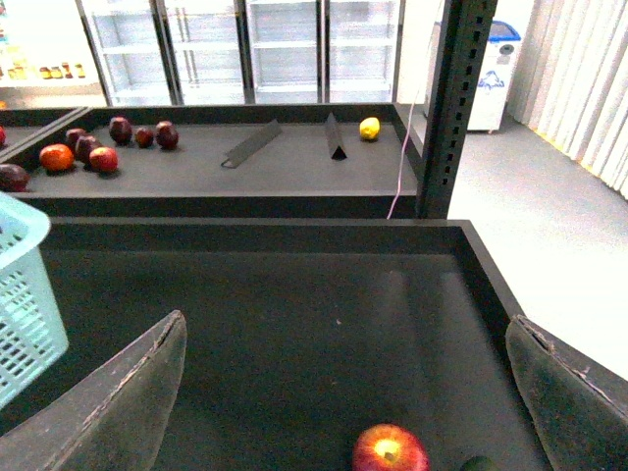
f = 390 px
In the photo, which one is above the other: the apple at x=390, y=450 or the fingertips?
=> the fingertips
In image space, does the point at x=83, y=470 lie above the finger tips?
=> no
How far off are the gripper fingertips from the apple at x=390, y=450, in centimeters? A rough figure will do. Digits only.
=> 37
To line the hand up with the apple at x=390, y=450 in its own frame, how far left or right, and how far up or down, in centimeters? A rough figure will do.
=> right by 7; down by 32
